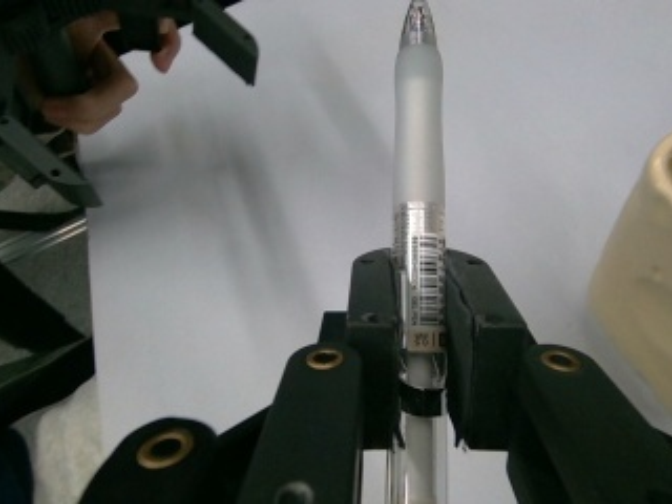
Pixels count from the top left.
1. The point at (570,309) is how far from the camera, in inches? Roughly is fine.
9 inches
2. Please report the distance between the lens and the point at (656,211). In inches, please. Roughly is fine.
5 inches
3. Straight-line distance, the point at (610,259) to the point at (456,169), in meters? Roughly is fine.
0.13 meters
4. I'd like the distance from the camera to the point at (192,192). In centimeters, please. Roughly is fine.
34 centimeters
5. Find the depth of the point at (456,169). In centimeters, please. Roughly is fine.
28 centimeters
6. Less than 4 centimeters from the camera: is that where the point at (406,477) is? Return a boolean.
False
